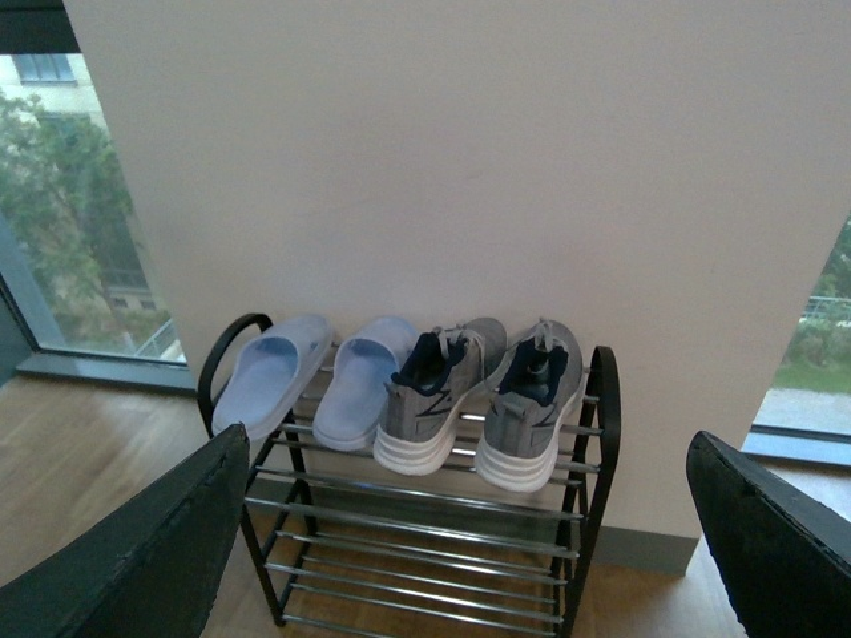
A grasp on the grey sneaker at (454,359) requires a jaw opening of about 0.07 metres.
